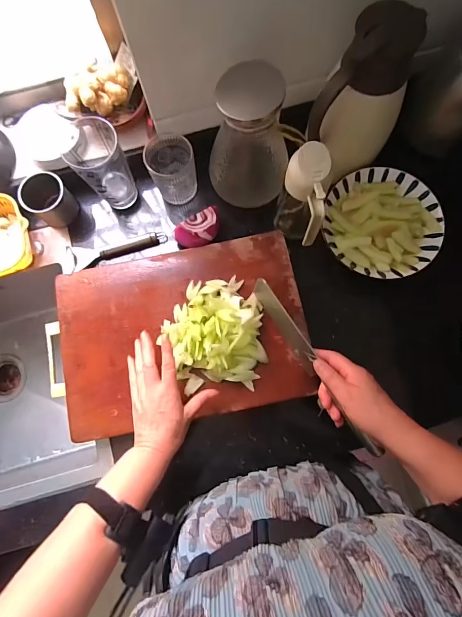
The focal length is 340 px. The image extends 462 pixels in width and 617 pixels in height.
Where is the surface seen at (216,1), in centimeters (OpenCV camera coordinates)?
(-2.3, -49.7, 55.1)

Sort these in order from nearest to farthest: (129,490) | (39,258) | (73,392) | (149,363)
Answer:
1. (129,490)
2. (149,363)
3. (73,392)
4. (39,258)

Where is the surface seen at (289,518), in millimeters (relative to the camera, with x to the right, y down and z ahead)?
(56, 201, 332)

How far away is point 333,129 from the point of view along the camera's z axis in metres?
0.508

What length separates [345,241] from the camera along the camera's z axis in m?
0.562

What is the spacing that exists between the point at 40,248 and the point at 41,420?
15.70 inches

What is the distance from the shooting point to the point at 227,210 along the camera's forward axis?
65.5 centimetres

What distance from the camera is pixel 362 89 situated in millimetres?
443

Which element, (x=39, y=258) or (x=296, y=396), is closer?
(x=296, y=396)

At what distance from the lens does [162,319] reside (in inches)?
21.96

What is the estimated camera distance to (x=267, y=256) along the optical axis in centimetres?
57.6

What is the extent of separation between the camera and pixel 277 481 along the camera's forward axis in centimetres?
39.3

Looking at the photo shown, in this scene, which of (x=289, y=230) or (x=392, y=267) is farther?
(x=289, y=230)

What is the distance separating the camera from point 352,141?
1.701 feet

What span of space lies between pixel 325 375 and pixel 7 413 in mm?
726

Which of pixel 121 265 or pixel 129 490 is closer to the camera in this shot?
pixel 129 490

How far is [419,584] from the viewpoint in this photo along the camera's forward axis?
199 millimetres

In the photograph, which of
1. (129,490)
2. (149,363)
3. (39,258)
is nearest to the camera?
(129,490)

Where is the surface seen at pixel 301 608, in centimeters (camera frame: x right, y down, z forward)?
(4.1, 17.3, 19.9)

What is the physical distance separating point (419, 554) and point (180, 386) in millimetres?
373

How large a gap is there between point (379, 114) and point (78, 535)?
2.136ft

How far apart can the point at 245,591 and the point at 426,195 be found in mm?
590

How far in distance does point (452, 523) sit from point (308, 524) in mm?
135
